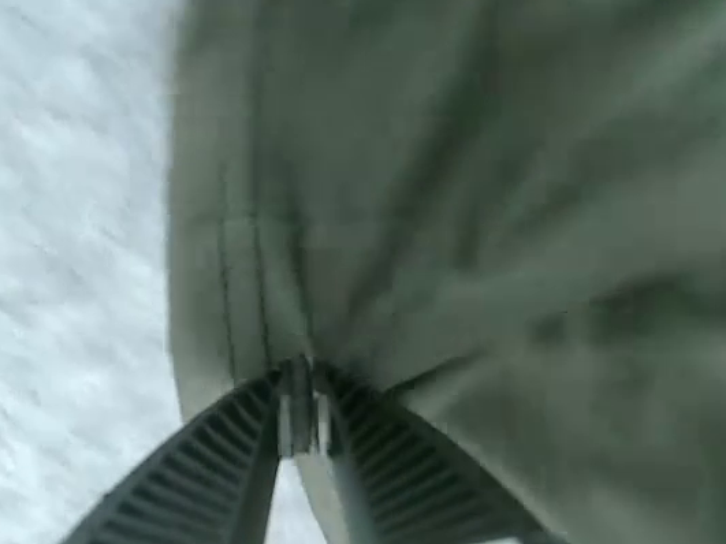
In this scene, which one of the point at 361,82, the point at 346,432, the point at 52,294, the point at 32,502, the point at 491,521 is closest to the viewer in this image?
the point at 491,521

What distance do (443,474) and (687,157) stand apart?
3.77 inches

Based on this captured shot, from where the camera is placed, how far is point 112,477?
7.16 inches

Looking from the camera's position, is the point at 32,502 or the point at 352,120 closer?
the point at 352,120

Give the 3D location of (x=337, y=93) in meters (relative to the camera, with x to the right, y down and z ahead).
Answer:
(-0.006, -0.041, 0.141)

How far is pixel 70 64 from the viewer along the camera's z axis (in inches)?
5.89

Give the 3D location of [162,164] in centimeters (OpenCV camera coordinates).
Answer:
(-5.1, -2.7, 15.5)

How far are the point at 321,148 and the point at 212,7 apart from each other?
3.9 cm

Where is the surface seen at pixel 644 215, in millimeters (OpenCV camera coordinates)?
(65, -13, 146)

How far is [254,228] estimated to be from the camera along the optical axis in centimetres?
15.0

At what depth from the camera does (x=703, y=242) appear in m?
0.15

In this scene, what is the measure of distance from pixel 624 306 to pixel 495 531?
0.09 m

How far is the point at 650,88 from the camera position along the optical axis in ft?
0.45

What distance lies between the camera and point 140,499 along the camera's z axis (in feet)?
0.29

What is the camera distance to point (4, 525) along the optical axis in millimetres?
189

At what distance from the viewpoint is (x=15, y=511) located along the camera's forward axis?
187 mm

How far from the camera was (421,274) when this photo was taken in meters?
0.15

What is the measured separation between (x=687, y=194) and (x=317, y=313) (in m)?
0.09

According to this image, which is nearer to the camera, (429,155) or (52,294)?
(429,155)

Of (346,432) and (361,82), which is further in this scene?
(361,82)

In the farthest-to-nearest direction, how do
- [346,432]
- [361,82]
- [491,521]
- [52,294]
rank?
1. [52,294]
2. [361,82]
3. [346,432]
4. [491,521]

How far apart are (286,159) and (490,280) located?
0.187 feet
